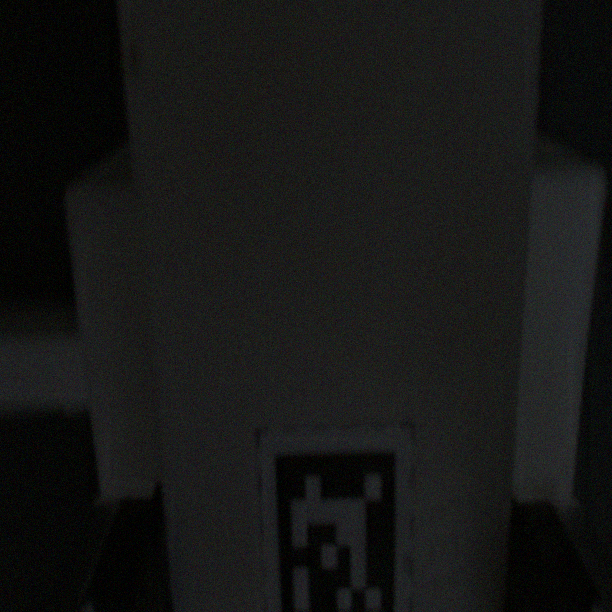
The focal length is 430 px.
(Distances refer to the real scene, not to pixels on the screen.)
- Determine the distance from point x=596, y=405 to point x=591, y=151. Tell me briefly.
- The estimated distance from point x=591, y=151 to point x=596, y=405 is 8.2 cm.
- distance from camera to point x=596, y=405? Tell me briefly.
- Point x=596, y=405 lies at roughly 24.4 cm from the camera.
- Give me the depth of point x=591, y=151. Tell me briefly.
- Looking through the camera, point x=591, y=151 is about 21.9 cm away.
